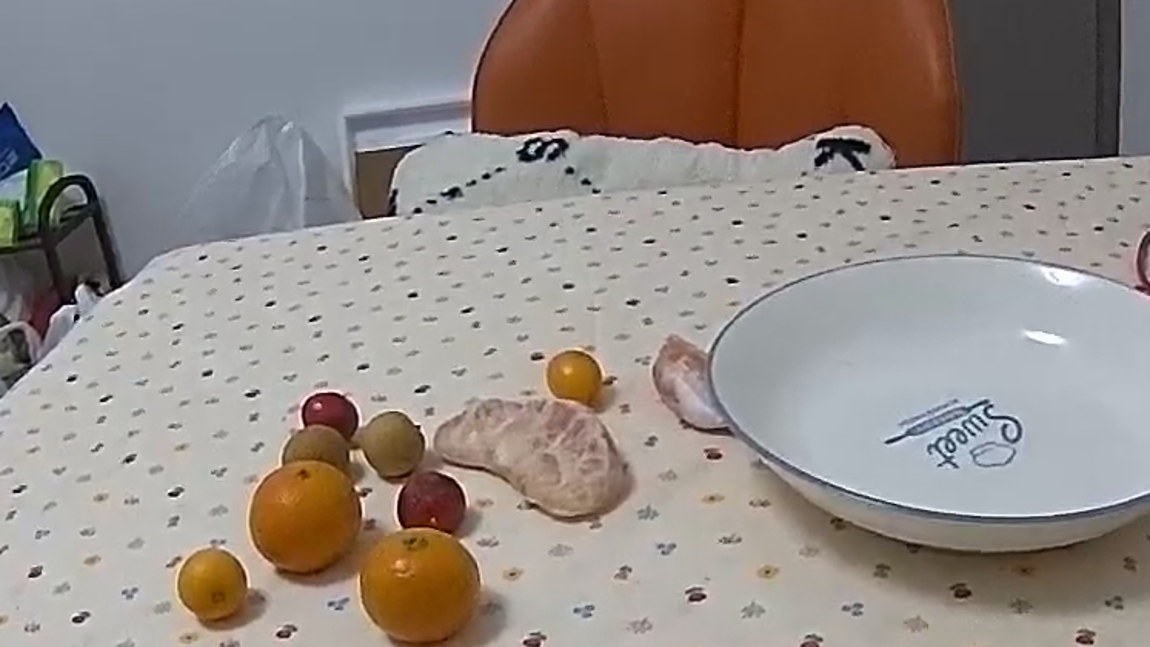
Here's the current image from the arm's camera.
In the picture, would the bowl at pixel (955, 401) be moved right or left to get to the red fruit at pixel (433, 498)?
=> Left.
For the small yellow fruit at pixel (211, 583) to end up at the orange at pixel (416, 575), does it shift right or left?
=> Right.
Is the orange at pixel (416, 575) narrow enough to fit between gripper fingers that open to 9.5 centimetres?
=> Yes.
